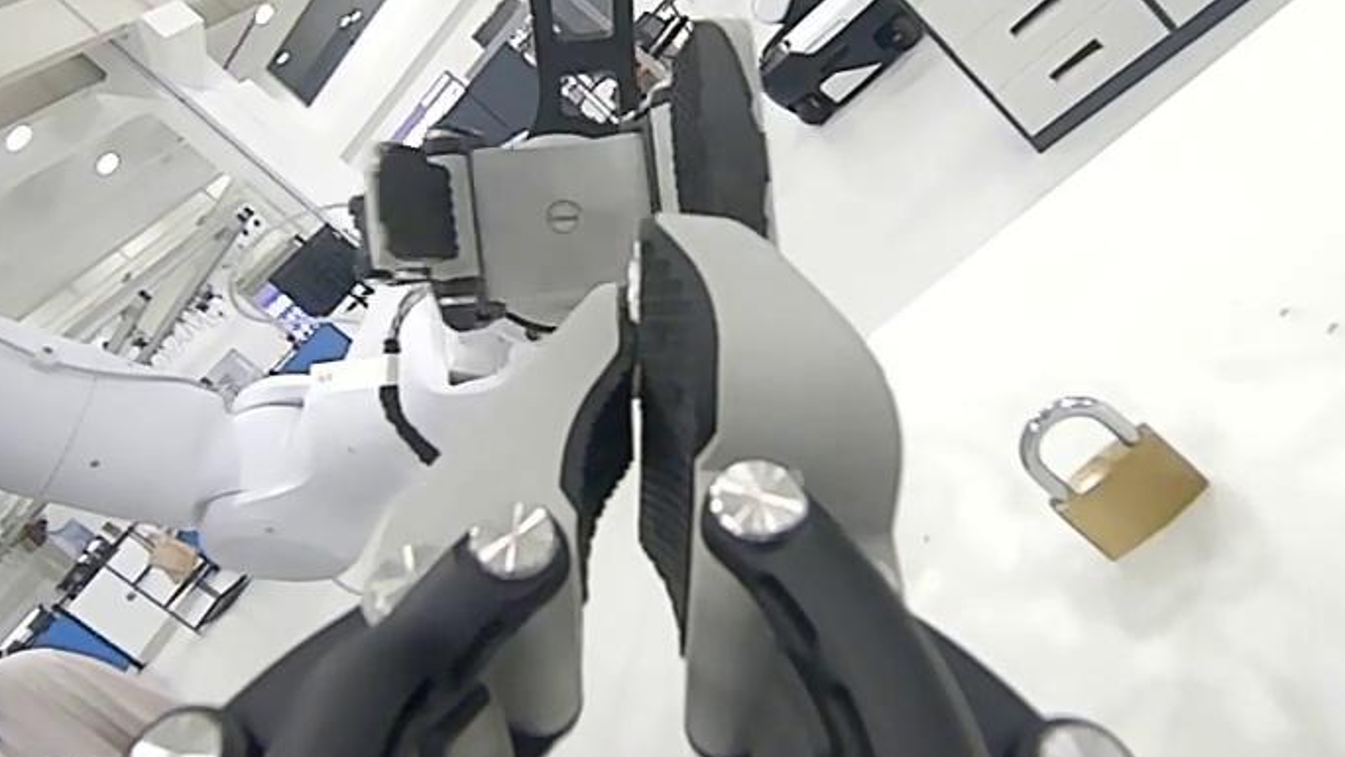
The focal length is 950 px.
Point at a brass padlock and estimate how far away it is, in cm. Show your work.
Pixel: (1139, 482)
Edges: (1063, 516), (1143, 426)
Size in pixels = √((1143 - 1063)² + (516 - 426)²) = 120 px
Physical size ≈ 4.1 cm
Distance from the camera = focal length × physical size / size in pixels = 950 × 4.1 / 120 = 32.5 cm
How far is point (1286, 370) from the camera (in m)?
0.325
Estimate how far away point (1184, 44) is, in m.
1.900
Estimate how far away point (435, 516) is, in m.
0.094
